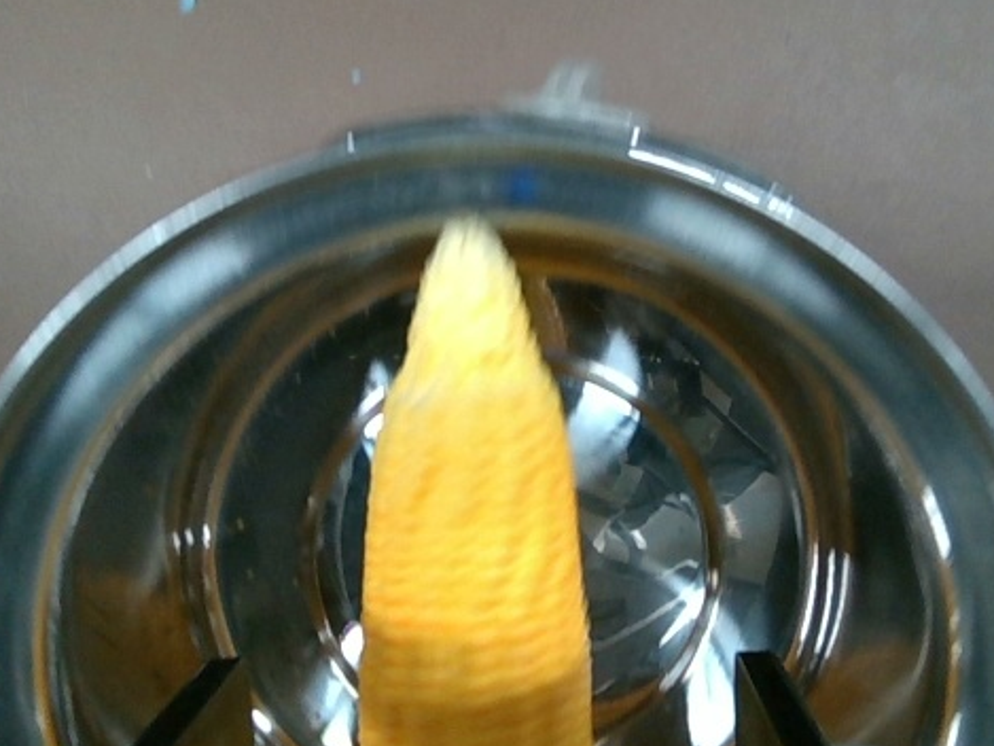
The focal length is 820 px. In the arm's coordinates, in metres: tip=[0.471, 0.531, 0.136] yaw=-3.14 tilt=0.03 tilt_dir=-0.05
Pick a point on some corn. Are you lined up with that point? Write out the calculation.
Corn: at (471, 556)
Going straight down, the gripper lands at: (504, 628)
Offset right in the picture ≈ -0.007 m
Offset up in the picture ≈ 0.016 m
Picture right, in the arm's axes = (cos(yaw), sin(yaw)) = (cos(-3.14), sin(-3.14)) = (-1.000, -0.002)
Picture up, in the arm's axes = (-sin(yaw), cos(yaw)) = (0.002, -1.000)
Move = offset right · picture right + offset up · picture up = -0.007 · (-1.000, -0.002) + 0.016 · (0.002, -1.000) = (0.007, -0.016) m
Target = tip + move = (0.471, 0.531) + (0.007, -0.016) = (0.478, 0.515) m
Distance to move = √(0.007² + (-0.016)²) = 0.017 m
Lined up (within 0.02 m)? 0.017 < 0.02, so yes
